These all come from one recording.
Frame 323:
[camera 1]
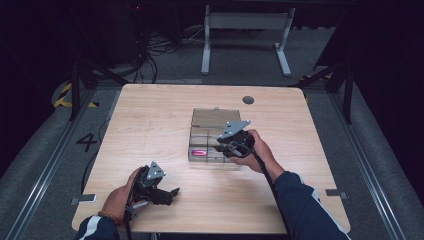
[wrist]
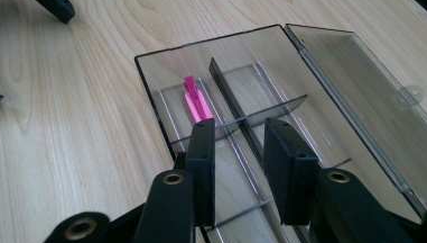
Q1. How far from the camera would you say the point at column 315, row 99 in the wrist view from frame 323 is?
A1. 8.0 in

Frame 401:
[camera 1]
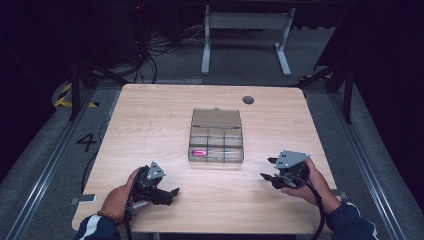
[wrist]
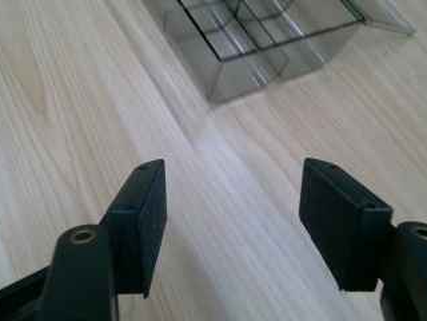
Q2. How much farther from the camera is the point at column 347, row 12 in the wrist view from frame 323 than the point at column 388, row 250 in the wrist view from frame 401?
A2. 9.2 in

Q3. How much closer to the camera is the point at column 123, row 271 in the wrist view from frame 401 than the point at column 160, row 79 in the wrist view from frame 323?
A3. 5.0 in

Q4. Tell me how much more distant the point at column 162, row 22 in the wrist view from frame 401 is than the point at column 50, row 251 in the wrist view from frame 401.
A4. 3.2 in

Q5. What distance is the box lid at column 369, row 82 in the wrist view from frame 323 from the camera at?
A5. 10.0 in

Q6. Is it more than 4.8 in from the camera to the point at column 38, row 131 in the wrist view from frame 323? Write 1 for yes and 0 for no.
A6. 1

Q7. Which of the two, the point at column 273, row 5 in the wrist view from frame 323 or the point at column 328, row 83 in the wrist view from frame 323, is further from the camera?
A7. The point at column 273, row 5 in the wrist view from frame 323

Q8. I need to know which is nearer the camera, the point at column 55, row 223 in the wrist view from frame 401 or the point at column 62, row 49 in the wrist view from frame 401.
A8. The point at column 55, row 223 in the wrist view from frame 401

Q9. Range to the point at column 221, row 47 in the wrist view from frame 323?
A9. 7.7 in

